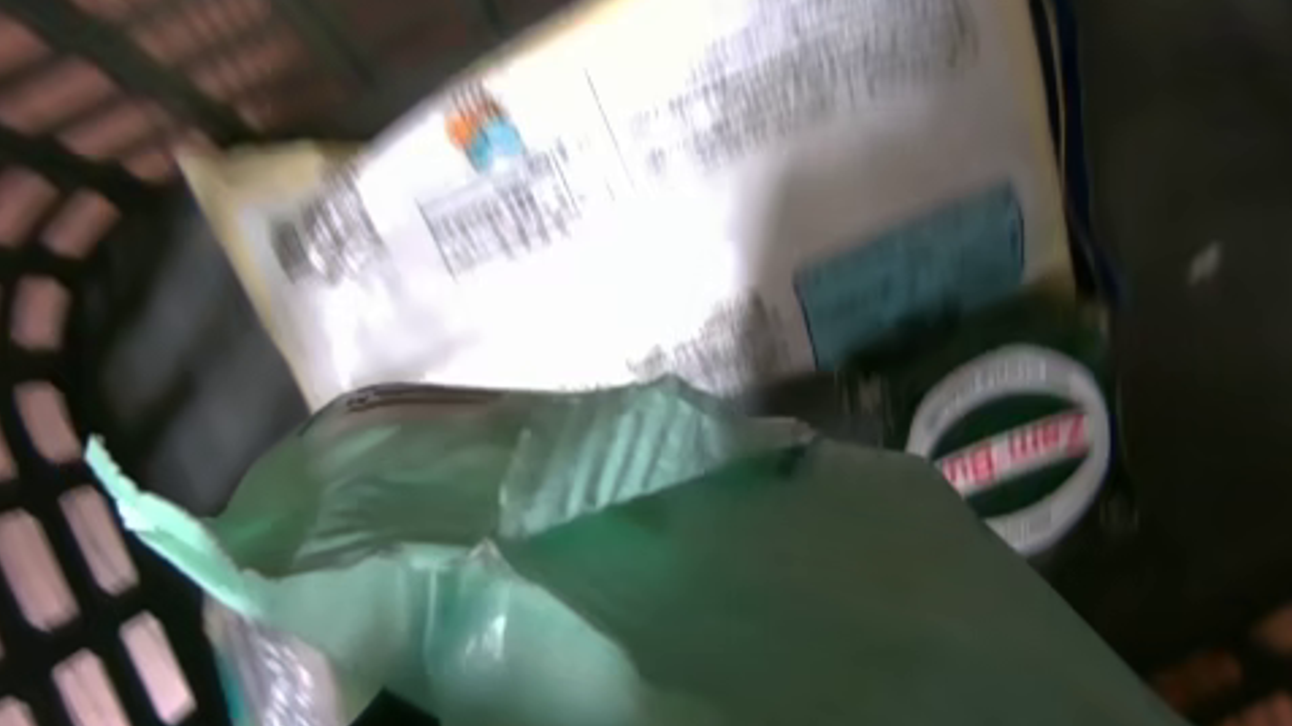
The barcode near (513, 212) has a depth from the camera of 8 inches.
